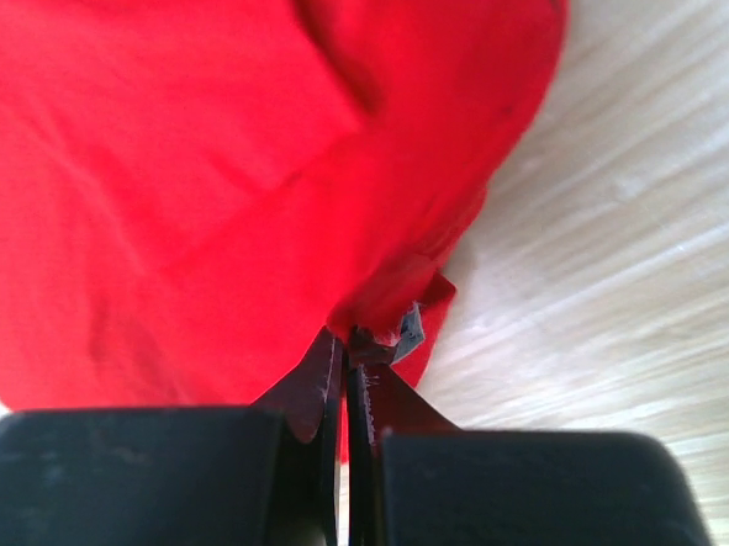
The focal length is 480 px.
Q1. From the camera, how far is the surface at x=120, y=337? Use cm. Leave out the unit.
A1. 29.3

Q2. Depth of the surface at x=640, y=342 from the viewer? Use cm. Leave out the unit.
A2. 14.9

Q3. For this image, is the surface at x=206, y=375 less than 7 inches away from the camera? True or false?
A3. False

